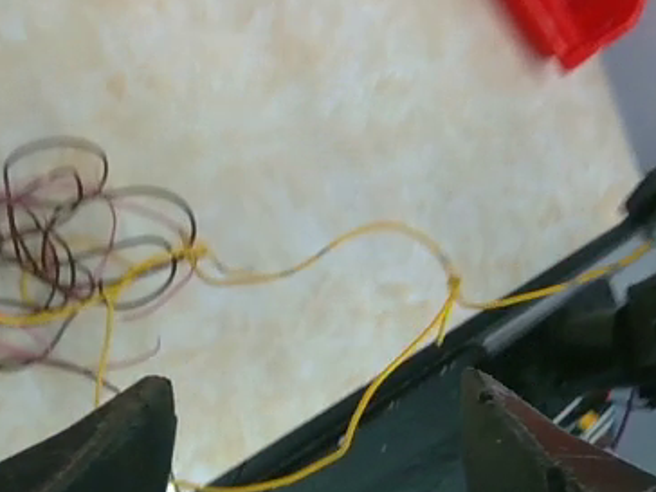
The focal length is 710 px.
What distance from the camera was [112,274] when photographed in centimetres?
34.7

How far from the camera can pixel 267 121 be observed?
0.430 m

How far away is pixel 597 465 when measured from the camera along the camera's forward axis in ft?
0.302

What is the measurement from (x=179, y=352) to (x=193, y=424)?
0.038 m

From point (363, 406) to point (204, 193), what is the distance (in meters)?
0.160

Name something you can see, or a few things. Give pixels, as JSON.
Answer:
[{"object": "yellow cable", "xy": [451, 292]}]

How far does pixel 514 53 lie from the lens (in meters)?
0.615

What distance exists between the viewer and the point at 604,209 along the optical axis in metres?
0.658

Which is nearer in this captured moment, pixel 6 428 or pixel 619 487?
pixel 619 487

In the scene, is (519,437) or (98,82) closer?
(519,437)

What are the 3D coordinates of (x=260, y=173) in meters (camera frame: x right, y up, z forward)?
(-0.040, 0.042, 0.418)

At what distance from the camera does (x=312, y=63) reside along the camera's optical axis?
46.5cm

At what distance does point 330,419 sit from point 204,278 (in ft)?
0.373

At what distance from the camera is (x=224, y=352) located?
0.377 meters

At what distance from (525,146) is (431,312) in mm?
193

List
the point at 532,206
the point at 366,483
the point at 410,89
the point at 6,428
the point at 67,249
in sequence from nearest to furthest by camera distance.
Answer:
the point at 6,428 → the point at 67,249 → the point at 366,483 → the point at 410,89 → the point at 532,206

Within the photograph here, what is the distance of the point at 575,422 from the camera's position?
1.841ft

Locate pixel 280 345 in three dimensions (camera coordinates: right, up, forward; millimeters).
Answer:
(-27, -57, 400)
